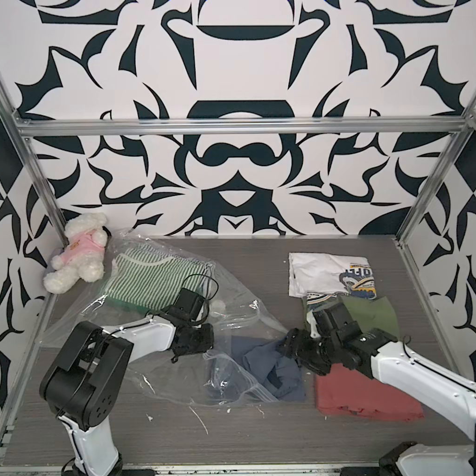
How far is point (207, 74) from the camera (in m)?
0.859
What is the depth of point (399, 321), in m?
0.971
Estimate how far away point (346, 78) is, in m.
0.870
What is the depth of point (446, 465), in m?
0.538
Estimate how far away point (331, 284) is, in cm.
107.4
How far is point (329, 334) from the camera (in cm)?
67.9
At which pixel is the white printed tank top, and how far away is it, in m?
(309, 273), 1.110 m
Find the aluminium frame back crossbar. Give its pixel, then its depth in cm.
(240, 125), 97.6 cm
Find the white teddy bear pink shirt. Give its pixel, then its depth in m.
(83, 257), 1.044 m
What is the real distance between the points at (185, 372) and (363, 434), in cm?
44.5
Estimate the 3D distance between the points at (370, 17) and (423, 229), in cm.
66.7
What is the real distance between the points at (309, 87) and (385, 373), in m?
0.702
